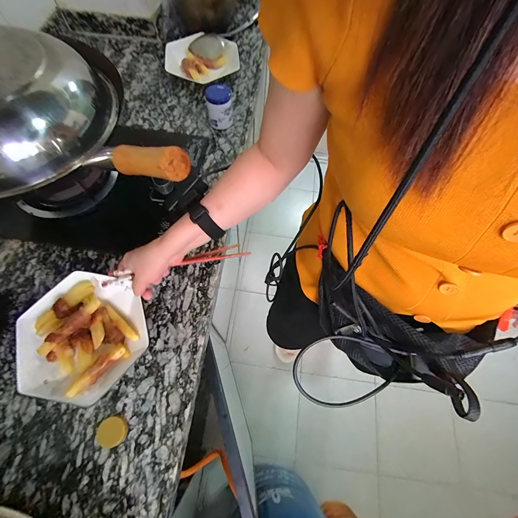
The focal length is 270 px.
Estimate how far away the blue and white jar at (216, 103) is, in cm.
62.7
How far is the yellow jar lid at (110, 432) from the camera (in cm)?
39.4
